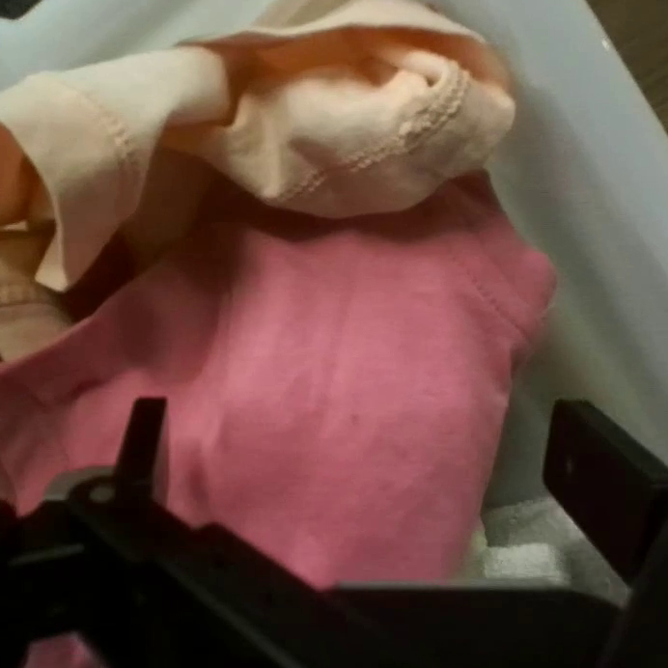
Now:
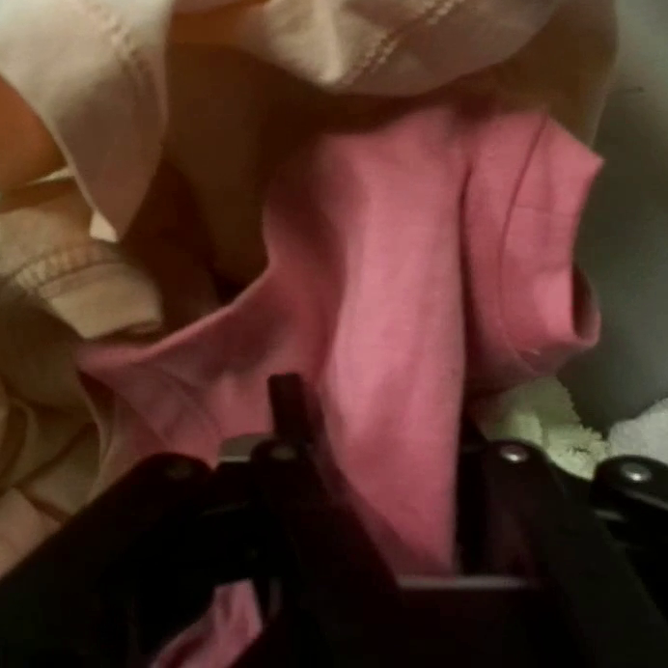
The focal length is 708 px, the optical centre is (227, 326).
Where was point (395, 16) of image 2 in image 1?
[326, 160]
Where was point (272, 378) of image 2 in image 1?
moved
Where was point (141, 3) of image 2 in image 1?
[142, 117]
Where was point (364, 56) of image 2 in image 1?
[298, 184]
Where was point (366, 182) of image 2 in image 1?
[281, 284]
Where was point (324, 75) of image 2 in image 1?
[264, 191]
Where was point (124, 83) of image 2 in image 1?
[117, 174]
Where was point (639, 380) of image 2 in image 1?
hidden
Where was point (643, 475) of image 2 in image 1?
on the gripper
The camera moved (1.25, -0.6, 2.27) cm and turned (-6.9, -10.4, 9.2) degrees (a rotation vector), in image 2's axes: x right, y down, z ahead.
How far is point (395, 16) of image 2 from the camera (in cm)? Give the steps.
Match in image 1: (326, 160)
Lens distortion: small
Corrected for the turn = (326, 160) rotated by (6.9, 10.4, -9.2) degrees = (430, 32)
Parallax in x = 430 − 395 = 35 px
Pixels from centre = 430 − 227 = 203 px
Depth = (focal length × move right − pixels from centre × move ahead) ÷ parallax = (708 × 1.25 − 203 × 2.27) ÷ 35 = (885 − 460.81) ÷ 35 = 424.19 ÷ 35 = 12.1 cm
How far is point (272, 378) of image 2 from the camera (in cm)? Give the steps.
Match in image 1: it moved, so can't triangulate
Estimated depth ≈ 16.1 cm
